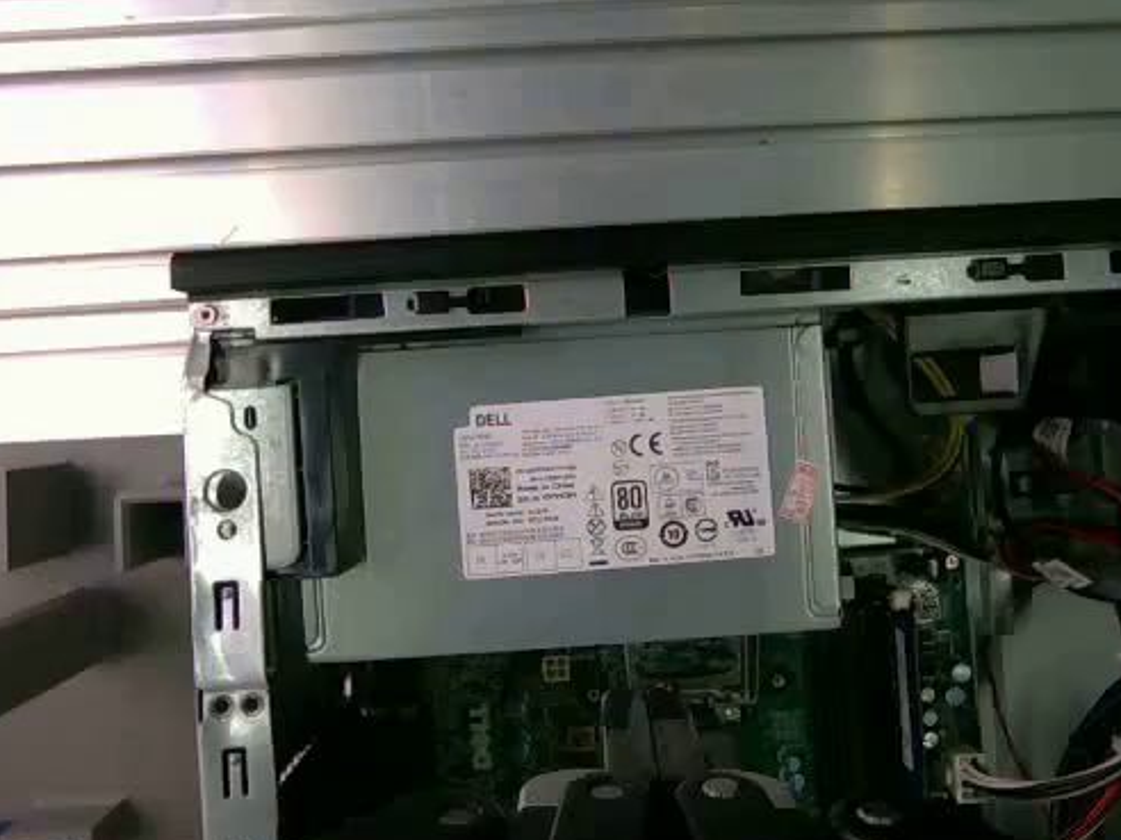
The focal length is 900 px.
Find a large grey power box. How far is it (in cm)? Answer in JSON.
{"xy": [602, 486], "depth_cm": 22.4}
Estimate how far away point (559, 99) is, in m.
0.388
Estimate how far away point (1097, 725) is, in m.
0.317
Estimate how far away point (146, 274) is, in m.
0.381
